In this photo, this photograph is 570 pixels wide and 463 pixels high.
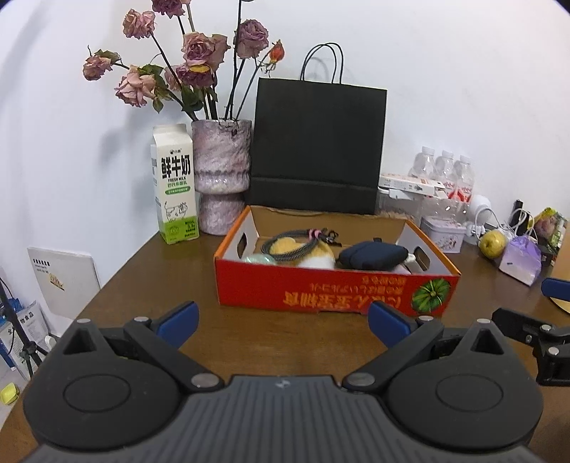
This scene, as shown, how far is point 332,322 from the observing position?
1.054 ft

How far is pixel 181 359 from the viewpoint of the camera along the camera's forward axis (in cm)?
6.8

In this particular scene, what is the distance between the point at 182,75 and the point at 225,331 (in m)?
0.392

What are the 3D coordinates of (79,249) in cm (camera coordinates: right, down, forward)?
(-69.3, 4.1, 71.0)

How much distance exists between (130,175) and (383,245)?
636 mm

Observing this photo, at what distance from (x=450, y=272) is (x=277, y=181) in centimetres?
35.0

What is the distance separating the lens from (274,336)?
29.6cm

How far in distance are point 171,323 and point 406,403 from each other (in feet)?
0.324

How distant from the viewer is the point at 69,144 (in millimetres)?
573

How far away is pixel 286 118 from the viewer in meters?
0.467

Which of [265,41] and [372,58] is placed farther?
[372,58]

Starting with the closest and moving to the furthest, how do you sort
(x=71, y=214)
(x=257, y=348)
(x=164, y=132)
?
1. (x=257, y=348)
2. (x=164, y=132)
3. (x=71, y=214)

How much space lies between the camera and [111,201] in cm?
64.5

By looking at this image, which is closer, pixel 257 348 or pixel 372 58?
pixel 257 348

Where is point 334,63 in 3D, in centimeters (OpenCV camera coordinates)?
(11.8, -39.9, 50.9)

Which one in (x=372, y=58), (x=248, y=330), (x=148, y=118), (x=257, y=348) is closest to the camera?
(x=257, y=348)

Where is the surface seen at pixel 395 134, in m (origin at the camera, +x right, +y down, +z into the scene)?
(0.270, -0.248, 0.569)

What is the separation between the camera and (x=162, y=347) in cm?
7.3

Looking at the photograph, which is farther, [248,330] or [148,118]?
[148,118]

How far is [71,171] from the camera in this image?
606mm

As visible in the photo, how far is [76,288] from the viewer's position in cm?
76.0

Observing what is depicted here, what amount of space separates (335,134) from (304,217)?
17.4 centimetres

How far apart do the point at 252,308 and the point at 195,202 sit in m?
0.317
